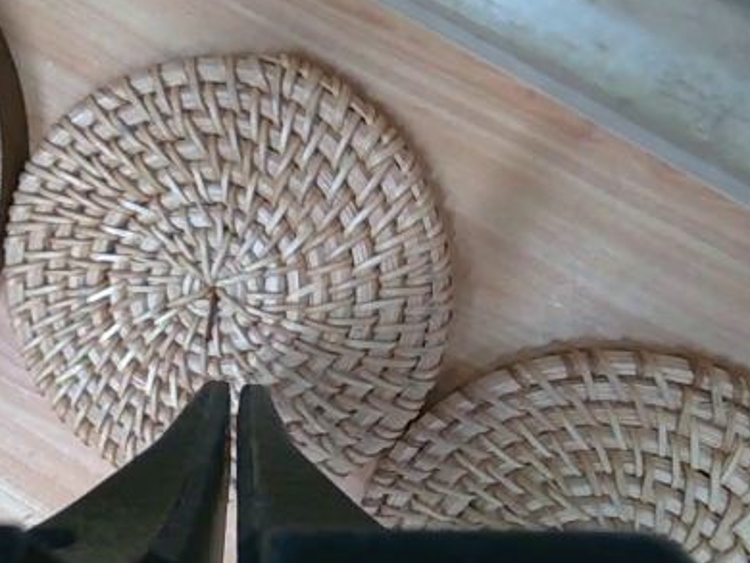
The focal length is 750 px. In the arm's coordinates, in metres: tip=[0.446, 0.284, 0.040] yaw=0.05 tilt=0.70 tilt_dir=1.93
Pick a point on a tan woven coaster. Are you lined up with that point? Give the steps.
Tan woven coaster: pixel (225, 221)
Where the gripper would land if lowered vertically: (250, 384)
Offset right in the image ≈ -0.005 m
Offset up in the image ≈ 0.034 m
Image right, in the arm's axes = (cos(yaw), sin(yaw)) = (cos(0.05), sin(0.05)) = (0.999, 0.050)
Image up, in the arm's axes = (-sin(yaw), cos(yaw)) = (-0.050, 0.999)
Move = offset right · image right + offset up · image up = -0.005 · (0.999, 0.050) + 0.034 · (-0.050, 0.999) = (-0.007, 0.034) m
New position = tip + move = (0.446, 0.284) + (-0.007, 0.034) = (0.439, 0.318) m
Length of the move = √((-0.007)² + 0.034²) = 0.035 m
Lined up (within 0.02 m)? 0.035 ≥ 0.02, so no
